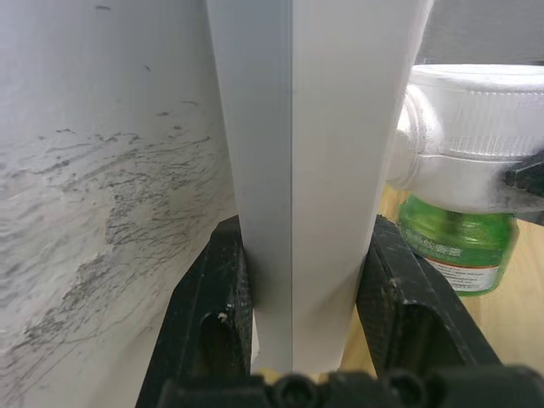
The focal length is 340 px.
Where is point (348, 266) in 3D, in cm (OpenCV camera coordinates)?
(1.6, 1.3, 7.2)

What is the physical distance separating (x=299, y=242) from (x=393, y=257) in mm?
20

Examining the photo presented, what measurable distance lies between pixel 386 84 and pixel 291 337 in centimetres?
6.5

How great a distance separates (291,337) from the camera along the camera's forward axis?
3.43 inches

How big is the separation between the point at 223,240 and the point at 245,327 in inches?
0.78

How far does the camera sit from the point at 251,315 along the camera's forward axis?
0.261 feet

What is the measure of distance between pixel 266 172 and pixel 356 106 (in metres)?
0.02

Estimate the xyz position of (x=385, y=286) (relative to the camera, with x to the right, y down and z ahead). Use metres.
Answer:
(0.022, 0.016, 0.064)

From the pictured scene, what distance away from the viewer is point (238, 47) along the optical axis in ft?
0.17

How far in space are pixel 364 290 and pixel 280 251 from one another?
2.4 centimetres

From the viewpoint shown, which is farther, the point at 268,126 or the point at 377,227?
the point at 377,227

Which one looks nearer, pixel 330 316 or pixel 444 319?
pixel 444 319

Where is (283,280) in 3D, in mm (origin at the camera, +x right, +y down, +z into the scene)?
(2, 17, 73)

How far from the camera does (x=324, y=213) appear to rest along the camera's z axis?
0.205 feet

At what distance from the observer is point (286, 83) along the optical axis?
0.05 m

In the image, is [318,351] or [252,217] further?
[318,351]

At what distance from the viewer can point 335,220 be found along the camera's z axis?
64 millimetres

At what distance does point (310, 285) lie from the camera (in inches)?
2.89

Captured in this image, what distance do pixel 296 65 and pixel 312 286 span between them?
46 mm

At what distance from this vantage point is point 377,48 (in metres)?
0.05

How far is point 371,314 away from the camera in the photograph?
7.2 centimetres
